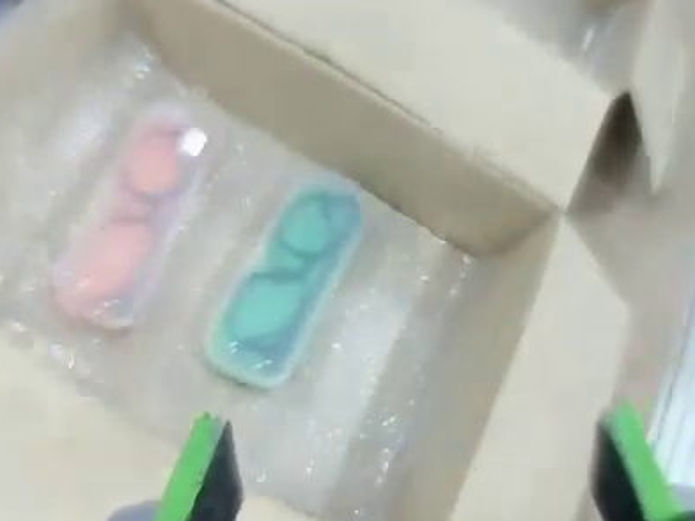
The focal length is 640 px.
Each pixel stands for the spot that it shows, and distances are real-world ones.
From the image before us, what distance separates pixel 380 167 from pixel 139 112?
0.192 metres

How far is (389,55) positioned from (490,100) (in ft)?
0.277

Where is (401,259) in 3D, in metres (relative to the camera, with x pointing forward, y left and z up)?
(0.493, -0.041, 0.001)

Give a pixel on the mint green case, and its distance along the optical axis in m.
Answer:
(284,279), 0.434 m

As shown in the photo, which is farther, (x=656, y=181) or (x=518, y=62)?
(x=656, y=181)

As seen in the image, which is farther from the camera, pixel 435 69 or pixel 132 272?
pixel 435 69

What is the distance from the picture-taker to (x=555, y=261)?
15.90 inches

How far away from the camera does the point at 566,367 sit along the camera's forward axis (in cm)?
39.3

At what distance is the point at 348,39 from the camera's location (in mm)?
448

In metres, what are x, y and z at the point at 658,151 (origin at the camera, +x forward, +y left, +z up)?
(0.514, -0.273, 0.096)

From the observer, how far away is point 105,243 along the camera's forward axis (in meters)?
0.431

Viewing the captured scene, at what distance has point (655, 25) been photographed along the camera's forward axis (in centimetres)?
53.9

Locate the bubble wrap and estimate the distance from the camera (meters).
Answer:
(355, 349), 0.457 meters

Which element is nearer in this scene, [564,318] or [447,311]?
[564,318]

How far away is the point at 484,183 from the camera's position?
1.452 ft

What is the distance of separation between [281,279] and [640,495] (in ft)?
1.135

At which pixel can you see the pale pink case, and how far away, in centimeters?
(126,220), 44.1 centimeters

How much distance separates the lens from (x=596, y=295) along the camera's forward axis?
0.429m

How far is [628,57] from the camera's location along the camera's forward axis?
51.7cm

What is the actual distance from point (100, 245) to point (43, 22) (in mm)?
159
